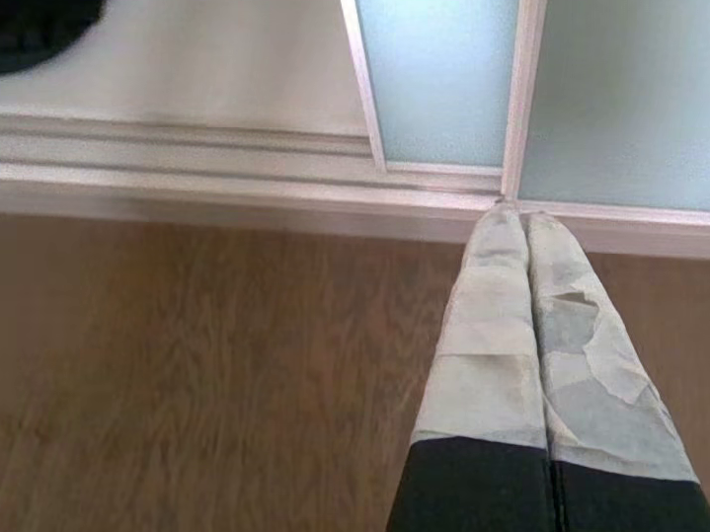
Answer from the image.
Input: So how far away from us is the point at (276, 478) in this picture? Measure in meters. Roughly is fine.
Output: 0.71
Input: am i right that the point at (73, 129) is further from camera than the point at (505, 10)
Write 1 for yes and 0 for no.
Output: 1
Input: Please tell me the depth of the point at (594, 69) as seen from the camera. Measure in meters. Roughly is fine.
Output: 0.52
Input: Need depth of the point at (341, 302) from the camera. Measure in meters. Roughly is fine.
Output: 0.79
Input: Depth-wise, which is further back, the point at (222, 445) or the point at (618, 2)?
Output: point at (222, 445)
